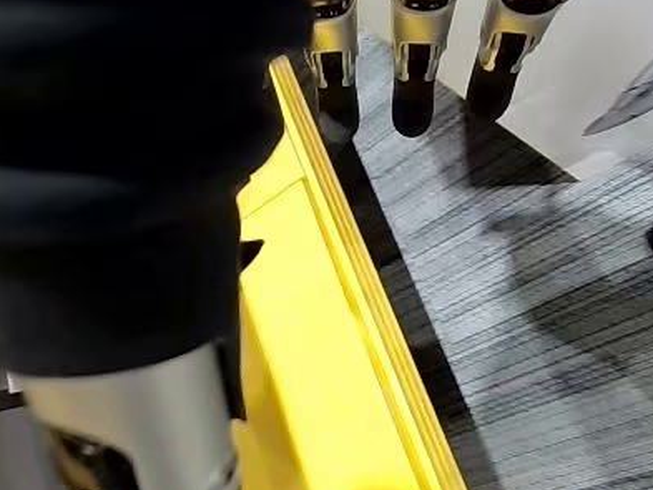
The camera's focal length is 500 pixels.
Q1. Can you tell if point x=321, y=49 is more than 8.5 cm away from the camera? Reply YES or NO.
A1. YES

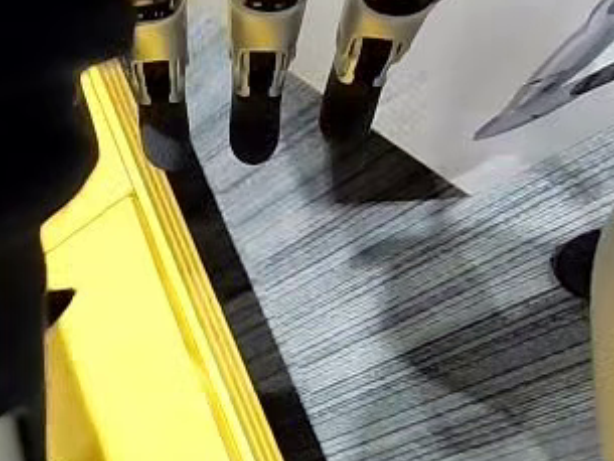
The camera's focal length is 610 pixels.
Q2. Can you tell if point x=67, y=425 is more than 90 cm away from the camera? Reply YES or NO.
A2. NO

